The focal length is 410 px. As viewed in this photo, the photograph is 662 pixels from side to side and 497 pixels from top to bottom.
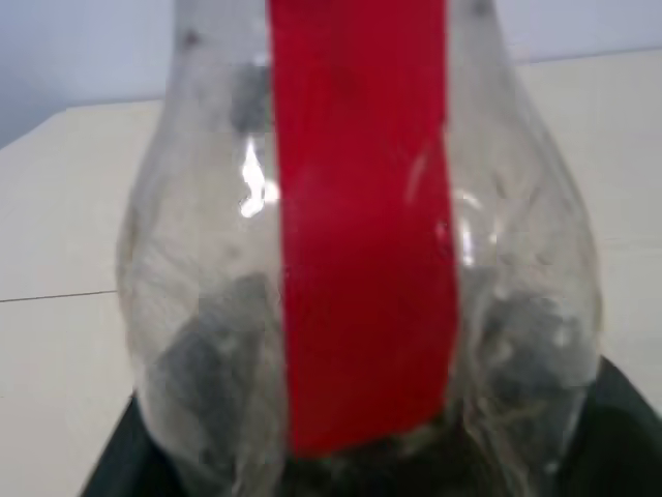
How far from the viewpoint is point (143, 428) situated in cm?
5.9

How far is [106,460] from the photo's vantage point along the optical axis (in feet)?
0.19

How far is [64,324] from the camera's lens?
0.20 metres
